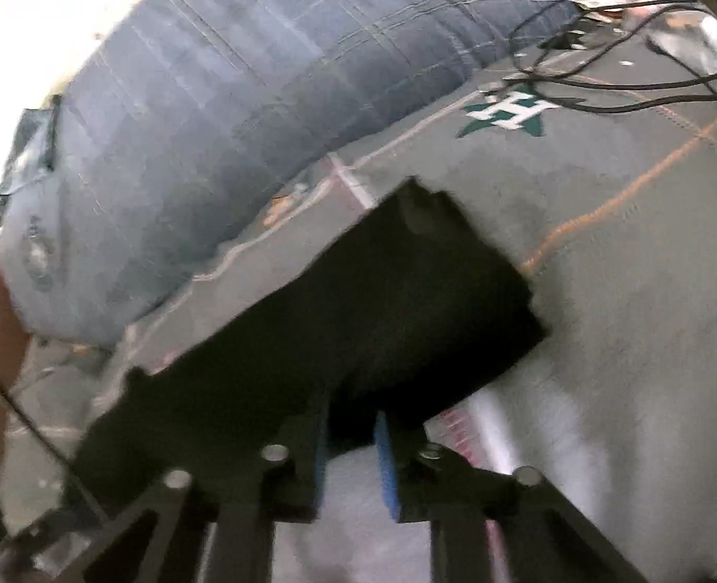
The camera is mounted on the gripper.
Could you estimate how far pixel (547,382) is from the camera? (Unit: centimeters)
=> That's 10.0 cm.
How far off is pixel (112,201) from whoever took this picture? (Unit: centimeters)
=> Estimated at 38.4 cm.
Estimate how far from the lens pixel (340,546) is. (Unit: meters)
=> It's about 0.103 m away.
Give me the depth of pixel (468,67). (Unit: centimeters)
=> 34.1 cm, roughly.
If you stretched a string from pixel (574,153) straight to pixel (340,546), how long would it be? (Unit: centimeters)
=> roughly 23.8 cm
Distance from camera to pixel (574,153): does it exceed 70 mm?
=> yes
